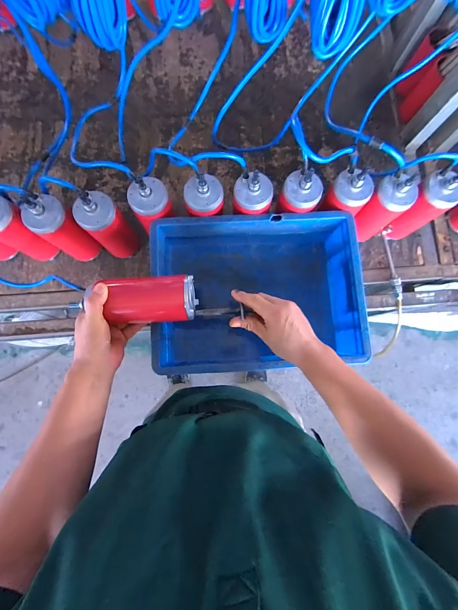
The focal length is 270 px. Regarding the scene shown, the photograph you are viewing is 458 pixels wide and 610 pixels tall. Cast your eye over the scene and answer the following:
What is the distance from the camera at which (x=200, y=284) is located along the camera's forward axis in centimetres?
65.0

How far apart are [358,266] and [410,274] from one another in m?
0.268

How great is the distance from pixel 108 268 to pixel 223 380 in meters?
0.885

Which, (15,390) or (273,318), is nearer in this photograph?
(273,318)

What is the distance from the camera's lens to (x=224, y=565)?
0.181 m

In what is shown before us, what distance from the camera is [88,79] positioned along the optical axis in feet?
2.398

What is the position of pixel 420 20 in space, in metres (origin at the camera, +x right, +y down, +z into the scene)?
(0.444, -0.660, 0.625)

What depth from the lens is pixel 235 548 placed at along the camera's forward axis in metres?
0.191

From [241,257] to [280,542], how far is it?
531 millimetres

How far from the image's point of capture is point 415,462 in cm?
32.6

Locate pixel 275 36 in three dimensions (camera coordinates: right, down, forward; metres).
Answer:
(0.068, -0.390, 0.391)

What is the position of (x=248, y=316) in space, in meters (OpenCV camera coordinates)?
(0.032, 0.019, 0.445)

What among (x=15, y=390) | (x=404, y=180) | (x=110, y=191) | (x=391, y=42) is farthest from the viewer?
(x=15, y=390)

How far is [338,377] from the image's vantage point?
15.77 inches

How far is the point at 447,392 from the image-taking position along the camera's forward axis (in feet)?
4.608

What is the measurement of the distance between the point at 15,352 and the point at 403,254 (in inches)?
67.30

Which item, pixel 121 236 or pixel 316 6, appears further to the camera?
pixel 121 236

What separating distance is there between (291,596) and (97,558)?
131mm

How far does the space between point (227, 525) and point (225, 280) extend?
500 mm

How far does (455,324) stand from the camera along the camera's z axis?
4.511 feet

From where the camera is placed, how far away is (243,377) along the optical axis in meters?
1.349

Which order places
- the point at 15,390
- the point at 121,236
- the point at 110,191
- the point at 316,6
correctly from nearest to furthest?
the point at 316,6 → the point at 121,236 → the point at 110,191 → the point at 15,390

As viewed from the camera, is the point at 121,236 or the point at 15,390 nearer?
the point at 121,236
